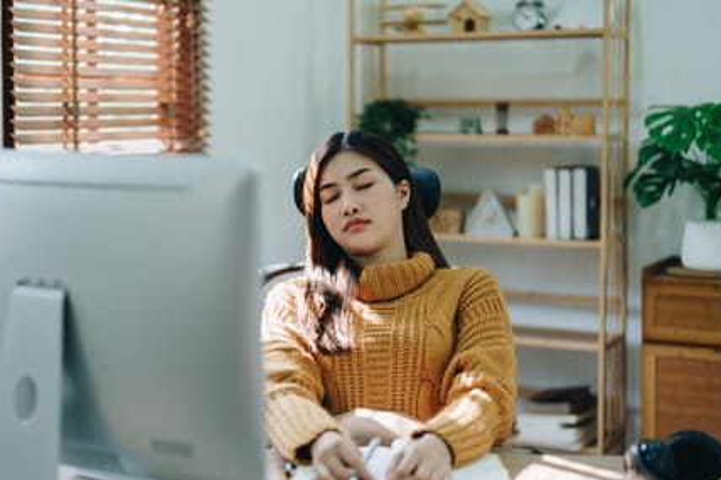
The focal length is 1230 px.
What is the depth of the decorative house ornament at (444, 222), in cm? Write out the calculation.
Opposite edges: (430, 220), (463, 220)
Physical size ≈ 11.5 cm
Size in pixels = 463 − 430 = 33 px
Depth = focal length × physical size ÷ size in pixels = 1230 × 11.5 ÷ 33 = 428.6 cm
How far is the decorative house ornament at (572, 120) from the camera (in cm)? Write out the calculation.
Opposite edges: (555, 121), (595, 121)
Physical size ≈ 13.4 cm
Size in pixels = 595 − 555 = 40 px
Depth = focal length × physical size ÷ size in pixels = 1230 × 13.4 ÷ 40 = 412.1 cm
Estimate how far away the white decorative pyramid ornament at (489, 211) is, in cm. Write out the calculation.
Opposite edges: (464, 231), (514, 231)
Physical size ≈ 17.3 cm
Size in pixels = 514 − 464 = 50 px
Depth = focal length × physical size ÷ size in pixels = 1230 × 17.3 ÷ 50 = 425.6 cm
